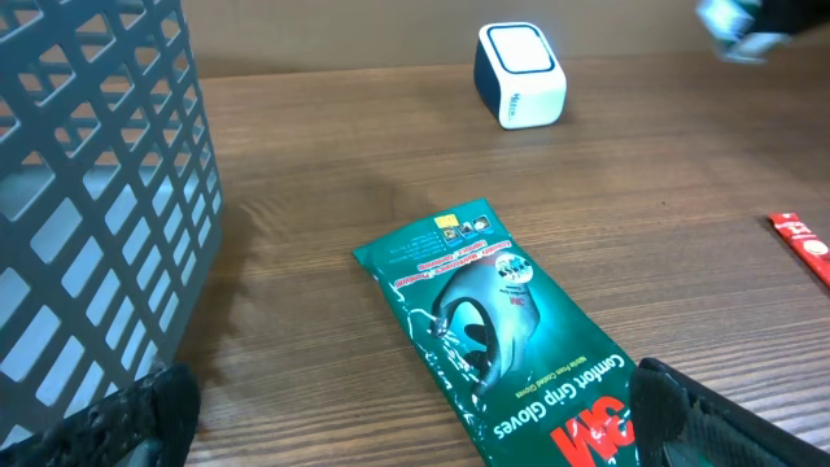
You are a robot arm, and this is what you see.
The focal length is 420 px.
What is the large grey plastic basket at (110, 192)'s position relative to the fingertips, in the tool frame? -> 14.1 cm left, 0.5 cm up and 11.1 cm forward, gripper frame.
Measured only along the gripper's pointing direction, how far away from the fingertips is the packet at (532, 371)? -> Estimated 14.5 cm.
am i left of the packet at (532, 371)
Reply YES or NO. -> YES
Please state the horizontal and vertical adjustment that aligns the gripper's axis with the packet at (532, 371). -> In the tool frame, pointing the fingers straight at the packet at (532, 371) calls for a shift of 7.9 cm right and 13.8 cm down.
